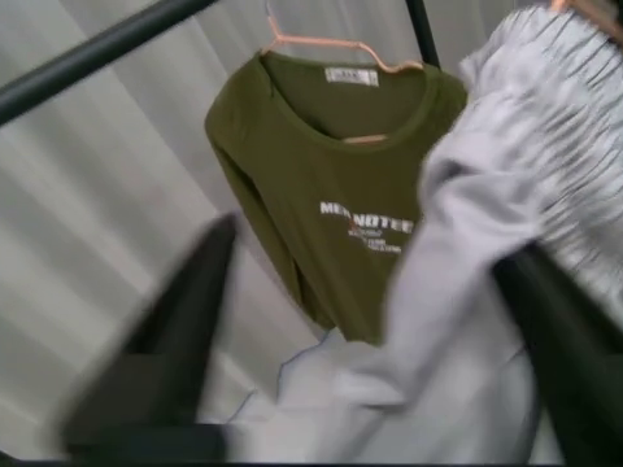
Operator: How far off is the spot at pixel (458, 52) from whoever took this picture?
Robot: 136.4 cm
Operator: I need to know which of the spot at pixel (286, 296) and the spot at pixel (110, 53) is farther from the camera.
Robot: the spot at pixel (286, 296)
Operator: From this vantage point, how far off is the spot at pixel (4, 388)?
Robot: 100.9 cm
